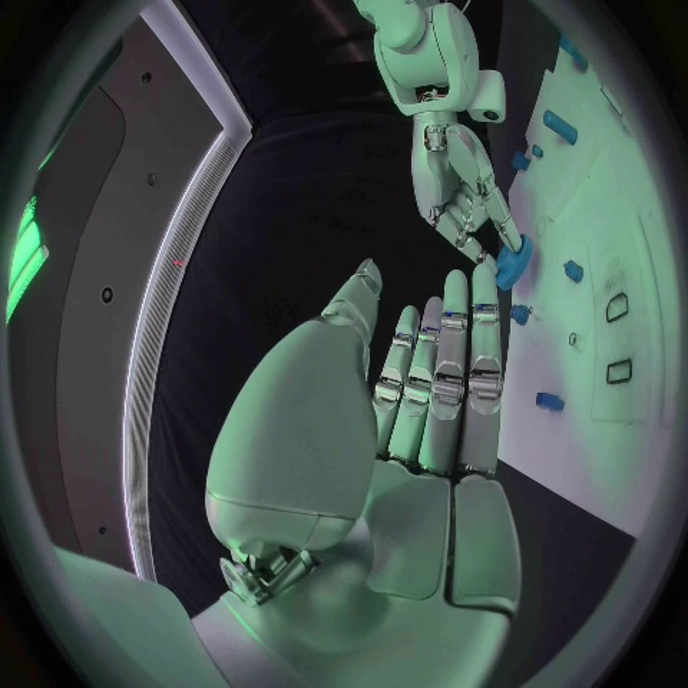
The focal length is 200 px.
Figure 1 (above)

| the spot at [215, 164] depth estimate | 103.5 centimetres |
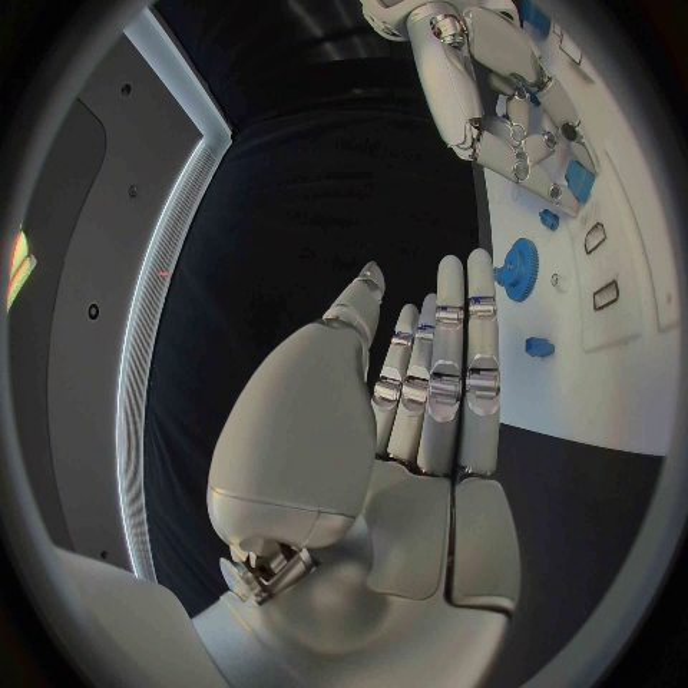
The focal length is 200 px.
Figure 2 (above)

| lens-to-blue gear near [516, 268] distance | 16.3 centimetres |
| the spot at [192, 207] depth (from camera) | 105.0 centimetres |
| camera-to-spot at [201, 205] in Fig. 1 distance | 106.7 centimetres |
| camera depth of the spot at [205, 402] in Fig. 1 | 83.2 centimetres |
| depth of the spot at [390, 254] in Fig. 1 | 65.7 centimetres |
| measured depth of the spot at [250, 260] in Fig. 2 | 80.9 centimetres |
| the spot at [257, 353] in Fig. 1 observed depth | 76.3 centimetres |
